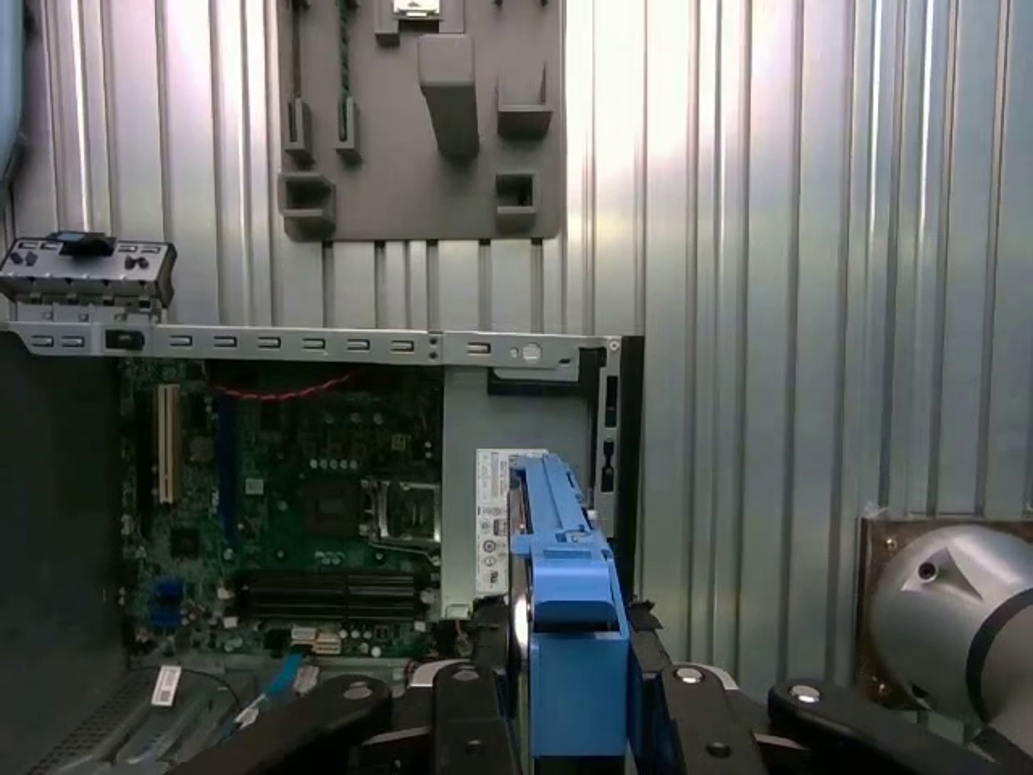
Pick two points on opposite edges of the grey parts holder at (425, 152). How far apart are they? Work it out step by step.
Physical size ≈ 20.4 cm
Edges: (281, 120), (564, 120)
Apparent size = 564 - 281 = 283 px
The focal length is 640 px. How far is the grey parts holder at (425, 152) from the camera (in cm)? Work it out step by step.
Depth = focal length · physical size / apparent size = 640 · 20.4 / 283 = 46.1 cm
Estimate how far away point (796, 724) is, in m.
0.10
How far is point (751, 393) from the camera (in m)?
0.50
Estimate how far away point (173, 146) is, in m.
0.47
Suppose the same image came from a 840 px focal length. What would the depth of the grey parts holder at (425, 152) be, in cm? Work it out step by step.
Depth = focal length · physical size / apparent size = 840 · 20.4 / 283 = 60.6 cm
